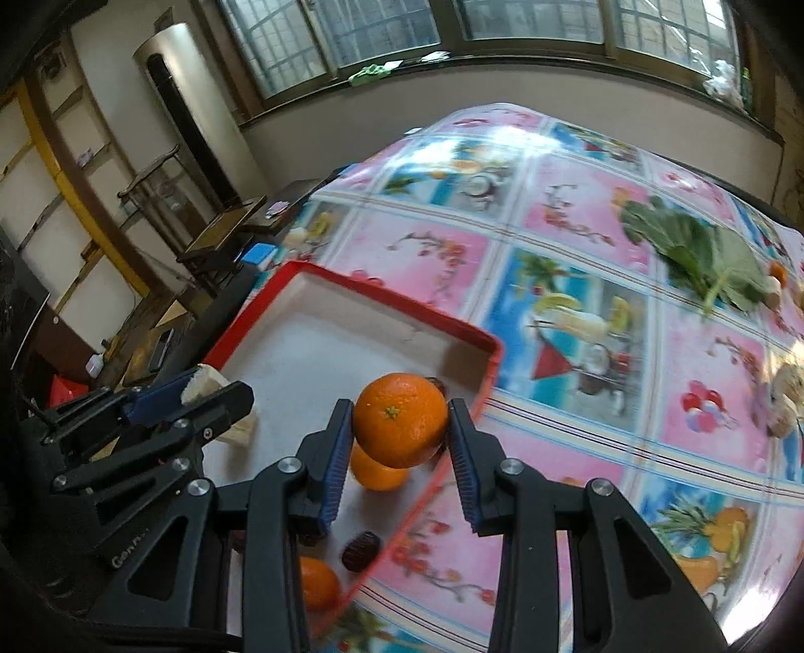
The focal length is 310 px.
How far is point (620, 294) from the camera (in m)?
0.20
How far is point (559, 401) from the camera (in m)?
0.17
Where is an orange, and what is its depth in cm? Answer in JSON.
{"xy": [400, 411], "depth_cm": 9.9}
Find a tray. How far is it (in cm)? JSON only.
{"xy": [316, 334], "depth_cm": 24.0}
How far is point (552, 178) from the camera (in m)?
0.26
